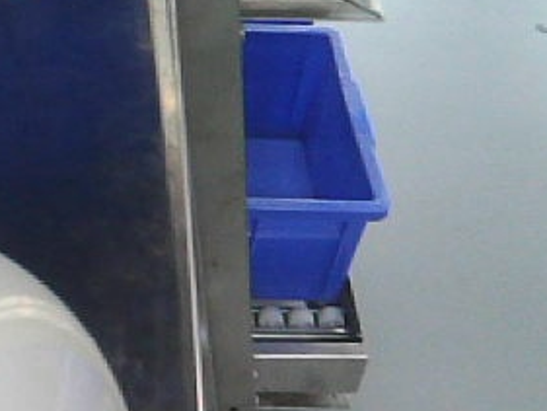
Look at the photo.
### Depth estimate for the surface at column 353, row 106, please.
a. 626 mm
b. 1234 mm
b.

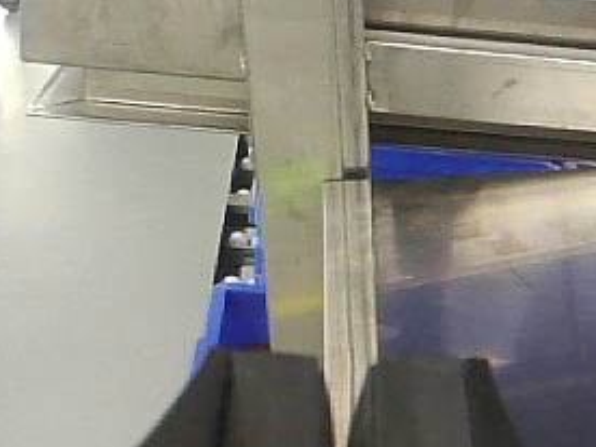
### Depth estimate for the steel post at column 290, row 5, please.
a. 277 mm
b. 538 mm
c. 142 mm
b.

